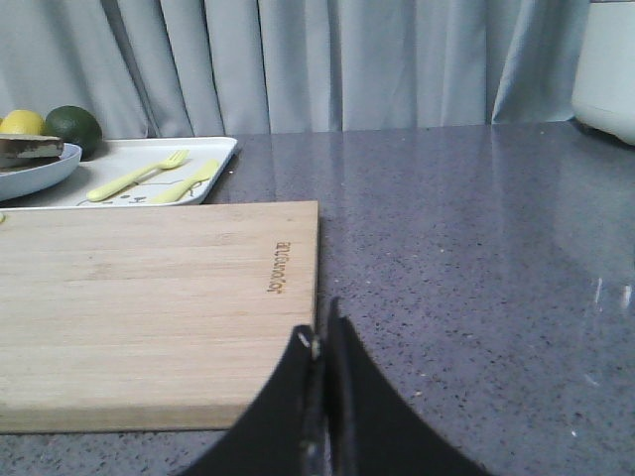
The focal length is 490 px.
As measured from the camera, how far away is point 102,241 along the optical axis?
36.7 centimetres

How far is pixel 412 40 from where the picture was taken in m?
0.703

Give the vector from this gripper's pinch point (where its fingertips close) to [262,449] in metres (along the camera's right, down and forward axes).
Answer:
(-0.010, -0.002, -0.050)

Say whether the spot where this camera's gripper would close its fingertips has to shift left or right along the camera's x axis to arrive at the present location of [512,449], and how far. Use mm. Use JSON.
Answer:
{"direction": "right", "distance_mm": 77}

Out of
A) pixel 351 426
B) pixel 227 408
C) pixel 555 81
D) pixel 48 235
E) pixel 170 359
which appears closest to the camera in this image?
pixel 351 426

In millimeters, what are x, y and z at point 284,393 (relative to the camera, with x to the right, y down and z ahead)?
(-5, 28, 82)

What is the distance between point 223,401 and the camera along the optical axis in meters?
0.210

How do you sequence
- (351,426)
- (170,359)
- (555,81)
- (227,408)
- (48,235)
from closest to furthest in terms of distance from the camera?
(351,426) → (227,408) → (170,359) → (48,235) → (555,81)

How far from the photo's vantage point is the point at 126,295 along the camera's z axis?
0.962ft

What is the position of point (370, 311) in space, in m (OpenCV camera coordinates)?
(0.034, 0.051, 0.294)

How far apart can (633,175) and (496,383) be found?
0.382 m

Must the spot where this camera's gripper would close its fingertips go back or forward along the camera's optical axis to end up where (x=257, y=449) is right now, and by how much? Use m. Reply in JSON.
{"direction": "back", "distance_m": 0.050}

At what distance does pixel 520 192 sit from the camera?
1.550ft

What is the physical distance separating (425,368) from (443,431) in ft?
0.132

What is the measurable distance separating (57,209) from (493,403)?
0.385m

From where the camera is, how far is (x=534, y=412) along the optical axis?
21.7cm

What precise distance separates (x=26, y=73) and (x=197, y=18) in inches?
10.62

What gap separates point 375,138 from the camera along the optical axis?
70.1 centimetres

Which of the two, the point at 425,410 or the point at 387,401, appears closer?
the point at 387,401

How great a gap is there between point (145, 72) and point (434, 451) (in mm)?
756

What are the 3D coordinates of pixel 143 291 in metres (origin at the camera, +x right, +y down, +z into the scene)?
(-0.104, 0.039, 0.297)

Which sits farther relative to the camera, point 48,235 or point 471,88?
point 471,88

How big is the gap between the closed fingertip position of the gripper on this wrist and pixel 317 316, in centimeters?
17.8

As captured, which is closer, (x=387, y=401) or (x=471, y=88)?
(x=387, y=401)

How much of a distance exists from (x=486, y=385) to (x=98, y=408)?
0.176m

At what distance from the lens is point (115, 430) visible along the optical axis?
0.713ft

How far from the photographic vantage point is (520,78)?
2.338ft
